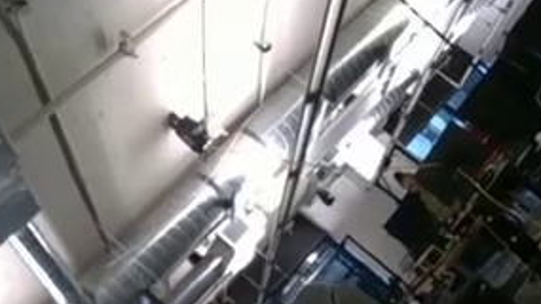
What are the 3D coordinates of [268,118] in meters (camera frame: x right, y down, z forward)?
(-0.016, -0.264, 5.110)

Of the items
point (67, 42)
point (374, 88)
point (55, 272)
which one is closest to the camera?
point (67, 42)

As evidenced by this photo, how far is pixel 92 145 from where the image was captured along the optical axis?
3.829 metres

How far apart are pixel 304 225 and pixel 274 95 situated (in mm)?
1246

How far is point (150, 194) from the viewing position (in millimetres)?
4785

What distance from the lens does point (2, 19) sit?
2.799 m

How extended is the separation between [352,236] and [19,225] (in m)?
3.179

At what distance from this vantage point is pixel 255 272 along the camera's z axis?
18.285 ft

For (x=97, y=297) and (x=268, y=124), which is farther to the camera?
(x=268, y=124)

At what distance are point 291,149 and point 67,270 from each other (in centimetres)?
218.3

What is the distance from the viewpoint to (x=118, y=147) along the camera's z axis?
4.062 m

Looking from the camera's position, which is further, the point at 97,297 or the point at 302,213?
the point at 302,213

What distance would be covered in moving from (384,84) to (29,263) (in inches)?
133.08

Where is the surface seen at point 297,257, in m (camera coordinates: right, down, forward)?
(0.242, 0.966, 5.548)

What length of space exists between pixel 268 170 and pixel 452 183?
1.528 meters

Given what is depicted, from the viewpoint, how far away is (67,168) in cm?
378.1

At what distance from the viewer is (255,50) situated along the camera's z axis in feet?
15.258

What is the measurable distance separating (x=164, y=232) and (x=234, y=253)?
85.2 centimetres

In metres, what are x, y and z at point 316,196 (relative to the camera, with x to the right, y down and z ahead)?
(0.420, 0.419, 5.660)

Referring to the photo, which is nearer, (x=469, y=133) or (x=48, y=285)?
(x=48, y=285)

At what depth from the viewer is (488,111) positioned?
492.1 cm

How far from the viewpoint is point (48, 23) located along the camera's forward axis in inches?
119.70

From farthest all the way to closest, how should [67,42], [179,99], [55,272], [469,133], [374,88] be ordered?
[374,88]
[469,133]
[179,99]
[55,272]
[67,42]
